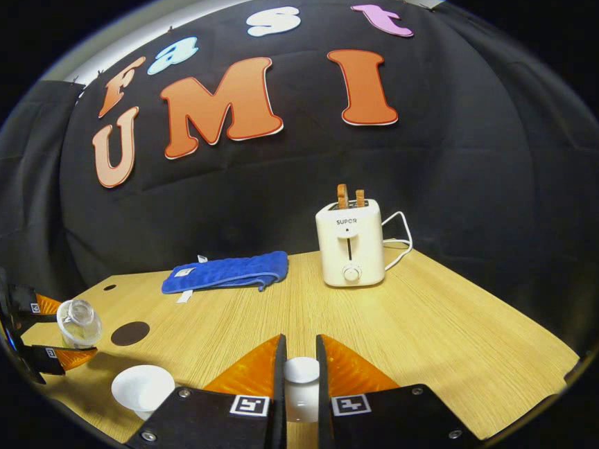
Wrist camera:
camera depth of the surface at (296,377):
0.090 m.
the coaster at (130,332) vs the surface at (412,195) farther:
The surface at (412,195).
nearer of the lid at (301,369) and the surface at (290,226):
The lid at (301,369).
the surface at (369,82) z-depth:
0.458 m.
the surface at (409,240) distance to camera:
0.556 m.
